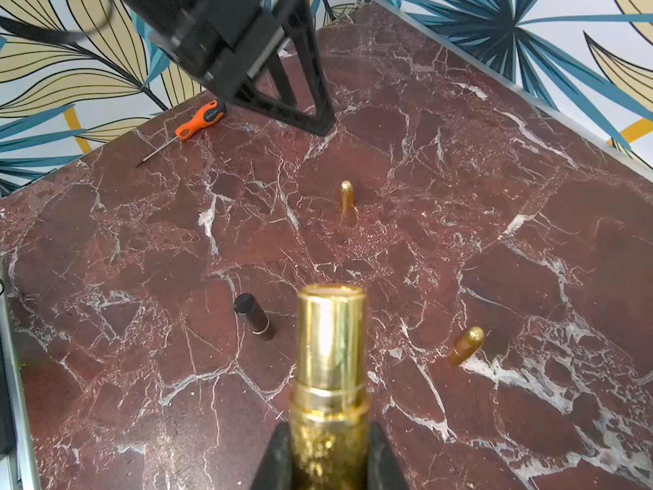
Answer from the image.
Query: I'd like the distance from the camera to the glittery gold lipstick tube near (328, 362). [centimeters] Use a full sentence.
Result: The z-distance from the camera to the glittery gold lipstick tube near (328, 362) is 7.4 cm.
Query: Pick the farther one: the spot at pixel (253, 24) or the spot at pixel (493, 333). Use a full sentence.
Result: Of the spot at pixel (253, 24) and the spot at pixel (493, 333), the camera is farther from the spot at pixel (493, 333).
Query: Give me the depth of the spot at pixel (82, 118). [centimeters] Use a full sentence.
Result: In camera coordinates, the spot at pixel (82, 118) has a depth of 55.6 cm.
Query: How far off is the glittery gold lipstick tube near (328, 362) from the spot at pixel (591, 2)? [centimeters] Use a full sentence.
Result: Measured in 3D, the distance from the spot at pixel (591, 2) to the glittery gold lipstick tube near (328, 362) is 53.5 cm.
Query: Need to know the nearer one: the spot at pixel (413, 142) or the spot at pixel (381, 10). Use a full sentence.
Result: Of the spot at pixel (413, 142) and the spot at pixel (381, 10), the shallower in depth is the spot at pixel (413, 142).
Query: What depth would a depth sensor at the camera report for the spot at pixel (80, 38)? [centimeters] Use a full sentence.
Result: In camera coordinates, the spot at pixel (80, 38) has a depth of 48.8 cm.
